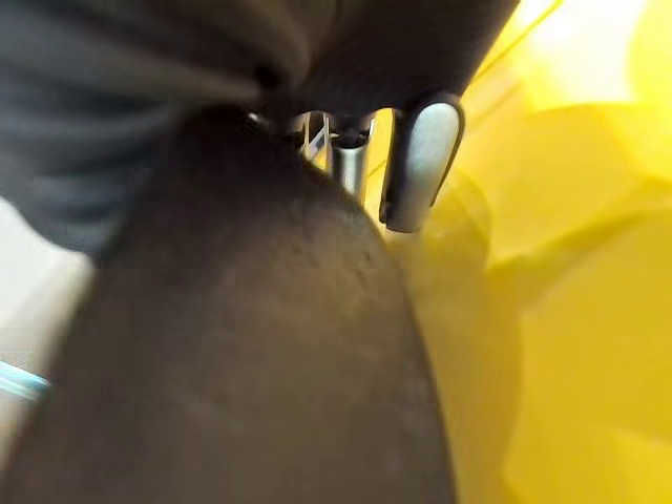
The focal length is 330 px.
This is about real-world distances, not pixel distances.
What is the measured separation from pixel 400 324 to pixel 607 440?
0.072 m

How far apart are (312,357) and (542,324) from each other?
0.092 m

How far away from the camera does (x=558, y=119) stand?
5.13 inches

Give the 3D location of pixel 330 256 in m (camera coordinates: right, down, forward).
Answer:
(0.002, -0.002, 0.062)

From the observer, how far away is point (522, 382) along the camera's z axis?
0.105 metres

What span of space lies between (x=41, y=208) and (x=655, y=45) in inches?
7.50

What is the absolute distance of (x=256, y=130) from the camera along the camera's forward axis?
66mm

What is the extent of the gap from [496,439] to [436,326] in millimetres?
43

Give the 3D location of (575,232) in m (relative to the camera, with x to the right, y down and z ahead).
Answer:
(0.085, -0.012, 0.111)

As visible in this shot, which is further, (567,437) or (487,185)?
(487,185)

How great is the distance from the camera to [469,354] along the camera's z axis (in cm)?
12.1

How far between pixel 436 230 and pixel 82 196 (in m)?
0.133

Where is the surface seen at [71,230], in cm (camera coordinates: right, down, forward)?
(-5.0, -0.8, 6.7)

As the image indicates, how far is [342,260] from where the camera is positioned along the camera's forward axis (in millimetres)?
63

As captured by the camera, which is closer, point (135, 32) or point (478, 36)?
point (135, 32)

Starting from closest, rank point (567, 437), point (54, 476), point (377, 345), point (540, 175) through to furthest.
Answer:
point (54, 476) < point (377, 345) < point (567, 437) < point (540, 175)

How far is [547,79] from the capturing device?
13.8 cm

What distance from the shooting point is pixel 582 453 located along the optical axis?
0.089 m

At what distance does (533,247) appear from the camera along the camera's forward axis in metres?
0.118

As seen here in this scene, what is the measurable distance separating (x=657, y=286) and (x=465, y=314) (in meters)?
0.054

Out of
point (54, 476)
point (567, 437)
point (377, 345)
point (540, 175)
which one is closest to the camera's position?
point (54, 476)

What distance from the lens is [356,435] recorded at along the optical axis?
0.161 ft

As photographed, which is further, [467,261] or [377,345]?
[467,261]
